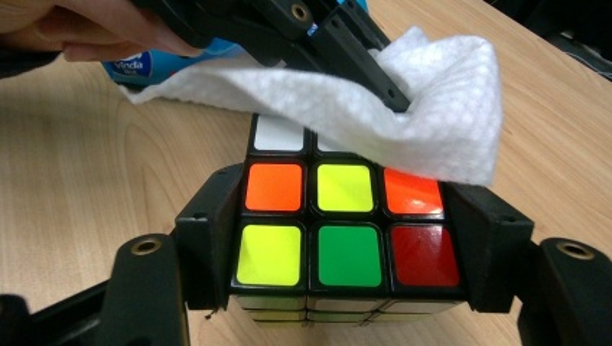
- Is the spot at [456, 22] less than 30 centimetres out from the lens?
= nope
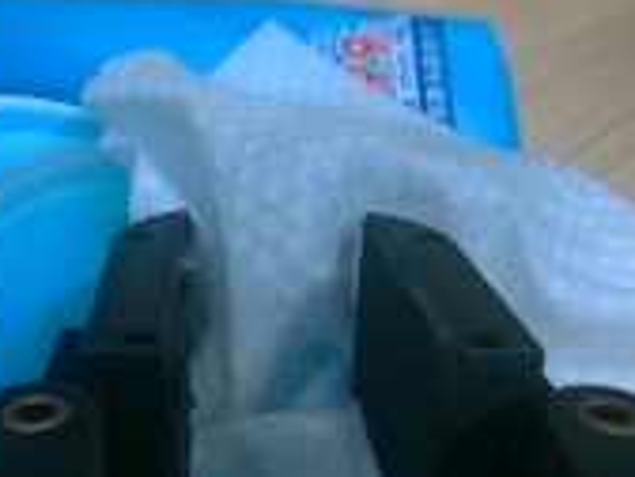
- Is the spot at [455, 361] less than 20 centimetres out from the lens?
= yep
